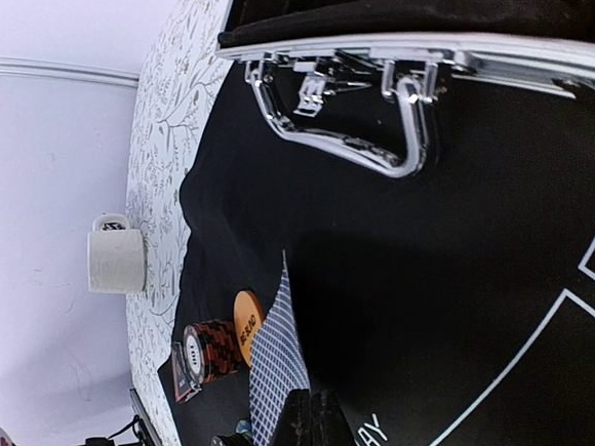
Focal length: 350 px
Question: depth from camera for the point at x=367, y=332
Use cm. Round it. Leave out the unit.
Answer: 13

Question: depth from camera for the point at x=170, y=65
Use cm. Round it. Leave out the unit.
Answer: 43

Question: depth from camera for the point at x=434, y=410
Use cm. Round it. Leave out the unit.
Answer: 10

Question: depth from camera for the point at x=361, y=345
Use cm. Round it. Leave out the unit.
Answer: 13

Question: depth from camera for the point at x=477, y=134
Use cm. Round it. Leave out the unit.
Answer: 9

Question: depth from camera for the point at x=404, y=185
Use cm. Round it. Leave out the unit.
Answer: 12

